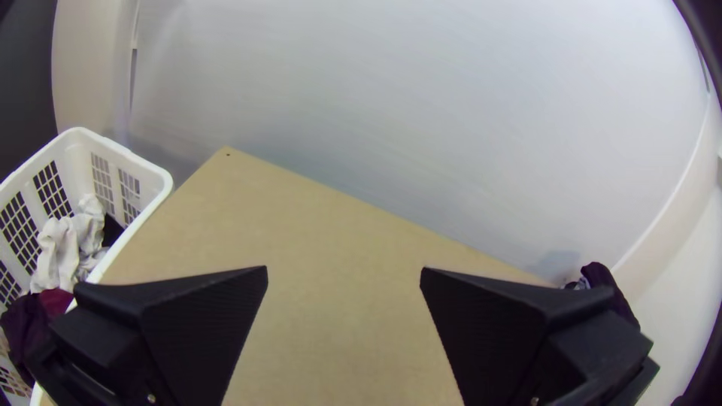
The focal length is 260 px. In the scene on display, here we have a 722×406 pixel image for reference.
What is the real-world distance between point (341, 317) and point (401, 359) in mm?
101

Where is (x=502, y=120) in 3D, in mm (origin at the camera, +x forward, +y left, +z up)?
(448, -333, 183)

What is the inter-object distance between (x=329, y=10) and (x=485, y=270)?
24.48 inches

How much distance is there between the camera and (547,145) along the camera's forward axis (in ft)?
1.484

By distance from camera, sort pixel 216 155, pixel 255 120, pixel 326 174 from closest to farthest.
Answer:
pixel 216 155, pixel 255 120, pixel 326 174

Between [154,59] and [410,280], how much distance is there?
2.435 ft

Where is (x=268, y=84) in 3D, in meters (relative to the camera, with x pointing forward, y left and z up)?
(0.467, 0.149, 0.249)

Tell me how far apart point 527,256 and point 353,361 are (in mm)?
677

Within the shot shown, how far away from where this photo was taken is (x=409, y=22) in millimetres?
365

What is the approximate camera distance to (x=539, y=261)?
657 millimetres

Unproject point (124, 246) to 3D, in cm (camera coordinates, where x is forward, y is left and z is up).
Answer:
(25.9, 29.9, -5.2)

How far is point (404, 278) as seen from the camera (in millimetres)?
414

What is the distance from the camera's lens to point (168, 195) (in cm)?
36.0

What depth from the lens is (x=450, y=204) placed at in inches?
23.26

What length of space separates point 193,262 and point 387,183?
1.416ft

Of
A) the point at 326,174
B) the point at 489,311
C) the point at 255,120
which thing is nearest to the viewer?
the point at 489,311

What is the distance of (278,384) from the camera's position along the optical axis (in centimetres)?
22.8

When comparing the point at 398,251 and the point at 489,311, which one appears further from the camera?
the point at 398,251

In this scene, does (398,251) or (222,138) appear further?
(222,138)

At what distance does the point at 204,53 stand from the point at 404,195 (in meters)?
0.556

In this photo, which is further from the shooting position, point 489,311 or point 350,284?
point 350,284

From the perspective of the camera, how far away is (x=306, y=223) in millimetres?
424

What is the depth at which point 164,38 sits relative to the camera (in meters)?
0.392
